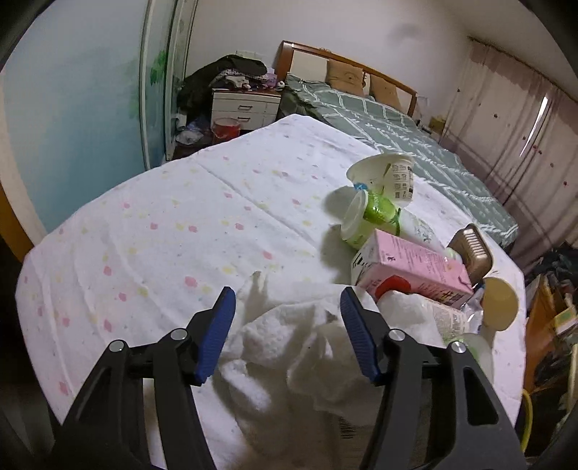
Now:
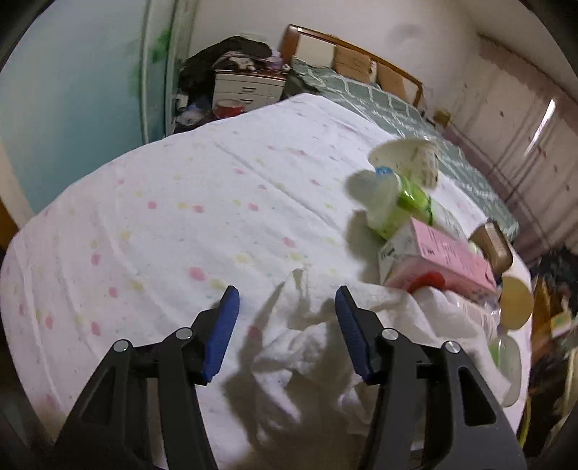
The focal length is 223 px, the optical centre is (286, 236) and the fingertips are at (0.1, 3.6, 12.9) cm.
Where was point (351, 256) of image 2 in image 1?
[325, 265]
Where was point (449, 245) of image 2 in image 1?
[415, 252]
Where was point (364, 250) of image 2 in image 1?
[338, 260]
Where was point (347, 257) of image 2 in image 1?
[321, 267]
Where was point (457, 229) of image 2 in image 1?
[428, 236]
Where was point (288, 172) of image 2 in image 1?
[271, 194]
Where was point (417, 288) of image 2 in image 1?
[384, 292]
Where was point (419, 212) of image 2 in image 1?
[386, 223]
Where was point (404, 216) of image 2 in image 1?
[371, 228]
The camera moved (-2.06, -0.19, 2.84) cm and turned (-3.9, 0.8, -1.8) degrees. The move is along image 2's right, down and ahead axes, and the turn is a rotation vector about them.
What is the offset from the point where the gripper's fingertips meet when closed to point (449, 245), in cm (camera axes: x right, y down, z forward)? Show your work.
Match in image 1: (415, 252)
Lens distortion: too large to triangulate
Depth by eye ~ 14.0 cm
Right of the camera ~ 12.8 cm
Down from the camera ~ 0.7 cm
Offset = (right, down, depth) - fingertips = (12.8, 0.7, 14.0) - (0.1, 3.6, 12.9) = (12.7, -2.9, 1.1) cm
Would the fingertips close on that exact spot? no
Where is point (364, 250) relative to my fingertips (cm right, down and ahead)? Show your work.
Match in image 1: (338, 260)
Lens distortion: too large to triangulate
Depth by eye ~ 18.2 cm
Right of the camera ~ 6.6 cm
Down from the camera ~ 1.1 cm
Offset = (right, down, depth) - fingertips = (6.6, 1.1, 18.2) - (0.1, 3.6, 12.9) = (6.5, -2.5, 5.3) cm
Would the fingertips close on that exact spot? no
